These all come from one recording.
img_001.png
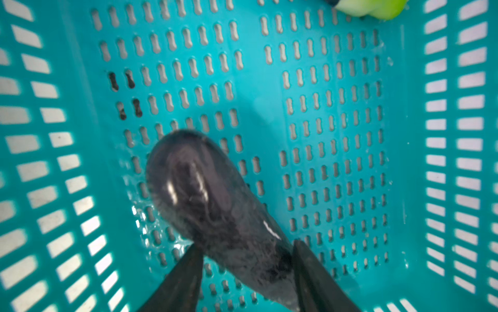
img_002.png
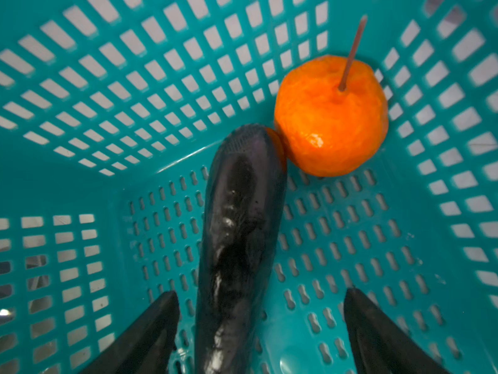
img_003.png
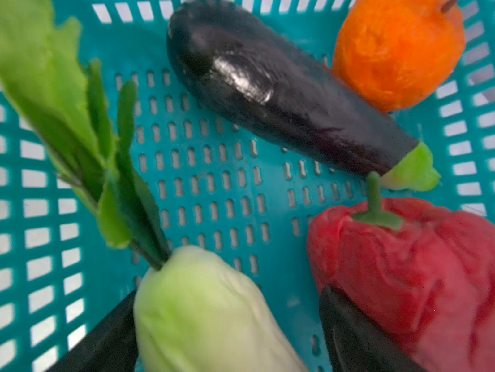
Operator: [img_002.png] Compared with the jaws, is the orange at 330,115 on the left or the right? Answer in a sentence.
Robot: I'm going with right.
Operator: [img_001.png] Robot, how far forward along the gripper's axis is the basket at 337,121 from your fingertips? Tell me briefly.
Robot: Around 5.1 cm to go.
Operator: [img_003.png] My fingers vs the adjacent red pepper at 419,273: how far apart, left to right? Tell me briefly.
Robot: Best guess: 5.8 cm to the right.
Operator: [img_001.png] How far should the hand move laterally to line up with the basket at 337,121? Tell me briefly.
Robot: Around 6.3 cm to the right.
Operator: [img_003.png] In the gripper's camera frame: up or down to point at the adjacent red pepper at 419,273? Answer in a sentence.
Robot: I'd say up.
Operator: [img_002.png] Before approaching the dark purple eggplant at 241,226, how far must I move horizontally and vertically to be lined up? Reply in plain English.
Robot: Needs 0.7 cm to the left and 2.7 cm up to point at the dark purple eggplant at 241,226.
